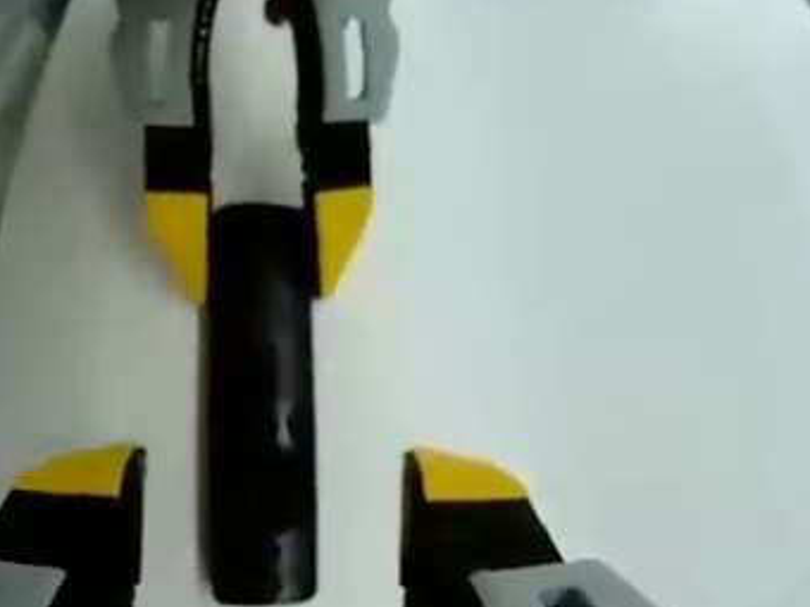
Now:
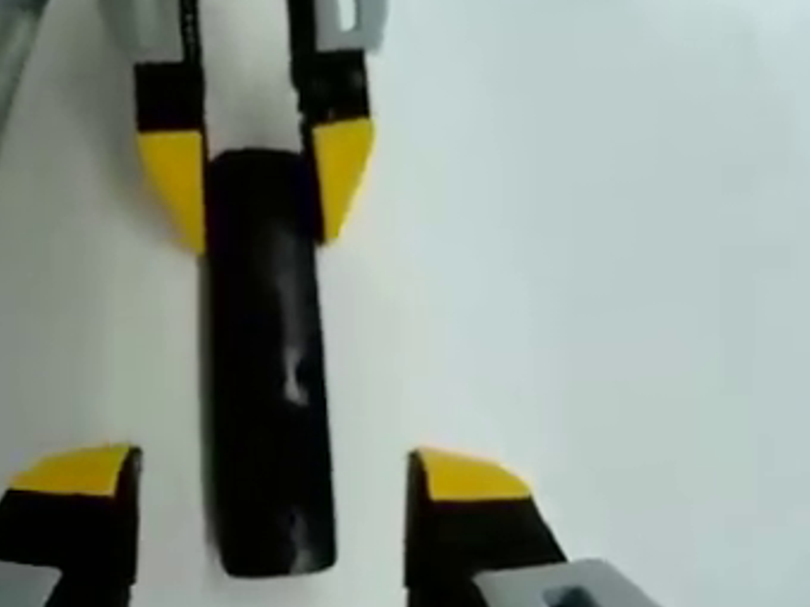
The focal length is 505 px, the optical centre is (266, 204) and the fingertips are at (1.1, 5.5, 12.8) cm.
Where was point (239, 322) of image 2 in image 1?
[235, 374]
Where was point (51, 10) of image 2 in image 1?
[63, 42]
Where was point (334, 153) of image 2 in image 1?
[334, 216]
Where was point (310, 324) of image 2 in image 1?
[303, 375]
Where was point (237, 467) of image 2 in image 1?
[231, 502]
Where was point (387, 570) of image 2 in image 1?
[380, 576]
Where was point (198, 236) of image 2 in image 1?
[200, 289]
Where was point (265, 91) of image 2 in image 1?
[271, 145]
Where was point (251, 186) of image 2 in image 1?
[252, 239]
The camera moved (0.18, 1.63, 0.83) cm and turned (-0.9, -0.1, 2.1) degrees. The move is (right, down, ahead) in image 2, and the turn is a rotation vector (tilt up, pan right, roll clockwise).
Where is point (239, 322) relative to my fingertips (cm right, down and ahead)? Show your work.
Match in image 1: (235, 374)
Lens distortion: too large to triangulate
Depth by eye ≈ 17.1 cm
Right of the camera = (x - centre x) × depth / focal length = (239 - 266) × 17.1 / 505 = -0.9 cm
Down from the camera = (y - centre y) × depth / focal length = (322 - 204) × 17.1 / 505 = 4.0 cm
From the fingertips = (right, down, depth) - fingertips = (-0.9, 4.0, 17.1) - (1.1, 5.5, 12.8) = (-2.0, -1.5, 4.3) cm
Between the fingers? no
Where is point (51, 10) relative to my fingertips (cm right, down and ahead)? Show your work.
Match in image 1: (63, 42)
Lens distortion: too large to triangulate
Depth by eye ≈ 24.7 cm
Right of the camera ≈ -12.0 cm
Down from the camera ≈ -10.8 cm
From the fingertips = (right, down, depth) - fingertips = (-12.0, -10.8, 24.7) - (1.1, 5.5, 12.8) = (-13.1, -16.3, 11.9) cm
Between the fingers? no
